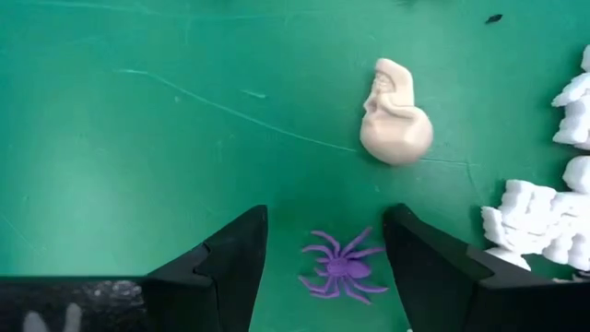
Along the camera's viewing axis, point (526, 231) is 9 cm out.
The estimated distance from point (344, 147) to point (572, 207) is 7 cm.
Point (97, 84) and point (486, 62) differ in depth, and the closer of them is point (486, 62).
In this image, the depth of point (135, 36) is roughly 12 cm.
